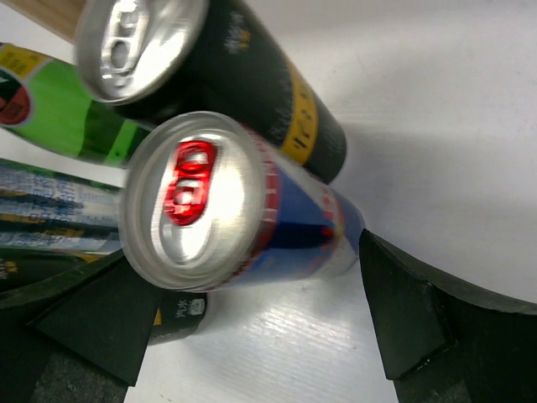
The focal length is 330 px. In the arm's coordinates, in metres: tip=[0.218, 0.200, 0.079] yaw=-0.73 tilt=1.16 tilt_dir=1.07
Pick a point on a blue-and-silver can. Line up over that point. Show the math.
Blue-and-silver can: pixel (219, 202)
Where the gripper would land: (263, 240)
Error right in the image ≈ 0.018 m (as if seen from straight overhead; perspective puts the point's pixel left of the landing spot)
Error up in the image ≈ 0.005 m
Image right, in the arm's axes = (cos(yaw), sin(yaw)) = (cos(-0.73), sin(-0.73)) = (0.745, -0.667)
Image up, in the arm's axes = (-sin(yaw), cos(yaw)) = (0.667, 0.745)
Move = error right * image right + error up * image up = 0.018 * (0.745, -0.667) + 0.005 * (0.667, 0.745) = (0.017, -0.008) m
New position = tip + move = (0.218, 0.200) + (0.017, -0.008) = (0.235, 0.192) m
Length of the move = sqrt(0.017^2 + (-0.008)^2) = 0.019 m
Lined up to begin with (within 0.02 m)? 0.019 < 0.02, so yes
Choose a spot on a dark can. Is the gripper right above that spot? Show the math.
Dark can: pixel (252, 93)
Where the gripper would land: (263, 240)
Error right in the image ≈ 0.016 m (as if seen from straight overhead; perspective puts the point's pixel left of the landing spot)
Error up in the image ≈ 0.050 m
Image right, in the arm's axes = (cos(yaw), sin(yaw)) = (cos(-0.73), sin(-0.73)) = (0.745, -0.667)
Image up, in the arm's axes = (-sin(yaw), cos(yaw)) = (0.667, 0.745)
Move = error right * image right + error up * image up = 0.016 * (0.745, -0.667) + 0.050 * (0.667, 0.745) = (0.045, 0.027) m
New position = tip + move = (0.218, 0.200) + (0.045, 0.027) = (0.263, 0.227) m
Length of the move = sqrt(0.045^2 + 0.027^2) = 0.052 m
Lined up (within 0.02 m)? 0.052 >= 0.02, so no
